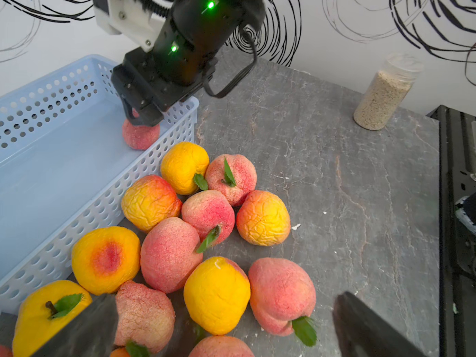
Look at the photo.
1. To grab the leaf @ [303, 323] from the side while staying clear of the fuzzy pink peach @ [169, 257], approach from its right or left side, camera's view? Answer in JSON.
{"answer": "right"}
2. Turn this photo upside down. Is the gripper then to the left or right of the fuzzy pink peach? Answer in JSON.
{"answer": "left"}
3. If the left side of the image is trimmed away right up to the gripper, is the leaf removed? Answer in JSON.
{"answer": "no"}
